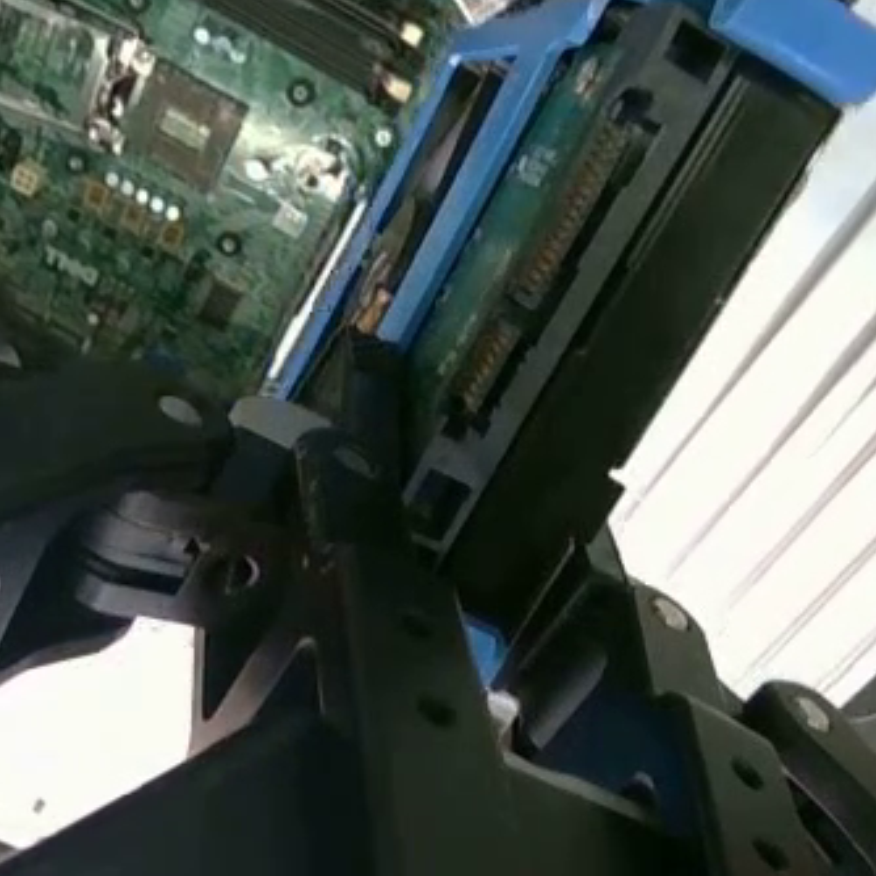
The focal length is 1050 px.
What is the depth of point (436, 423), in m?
0.128
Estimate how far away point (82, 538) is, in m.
0.104
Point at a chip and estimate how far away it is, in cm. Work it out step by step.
Pixel: (187, 121)
Edge pixels: (140, 104), (229, 149)
Apparent size = sqrt((229 - 140)**2 + (149 - 104)**2) = 100 px
Actual size ~ 4.1 cm
Distance = focal length * actual size / apparent size = 1050 * 4.1 / 100 = 43.0 cm
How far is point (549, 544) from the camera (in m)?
0.126
